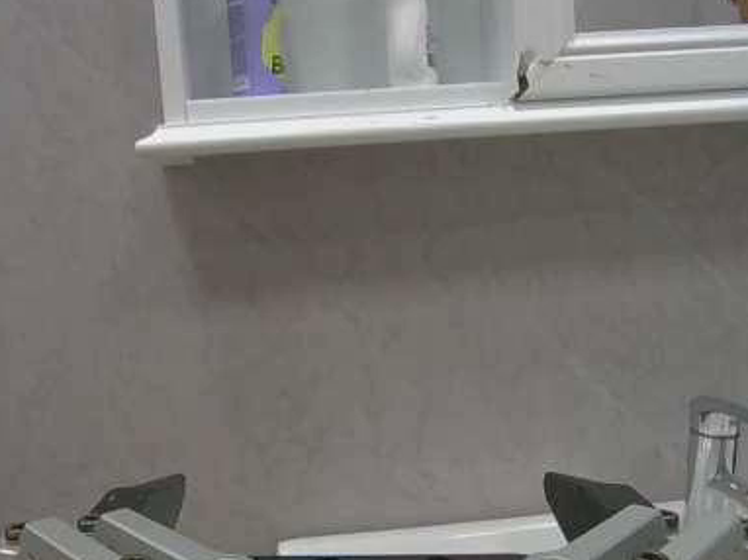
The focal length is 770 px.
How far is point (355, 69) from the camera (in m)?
0.687
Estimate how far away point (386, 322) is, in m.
0.719
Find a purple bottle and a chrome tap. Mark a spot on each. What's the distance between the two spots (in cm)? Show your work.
Purple bottle: pixel (255, 32), depth ≈ 61.0 cm
Chrome tap: pixel (717, 420), depth ≈ 65.3 cm
Difference in the image plane ≈ 50.3 cm
Depth difference = 65.3 − 61.0 = 4.3 cm
Straight-line distance = √(difference in the image plane² + depth difference²) = √(50.3² + 4.3²) = 50.5 cm
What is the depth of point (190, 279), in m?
0.704
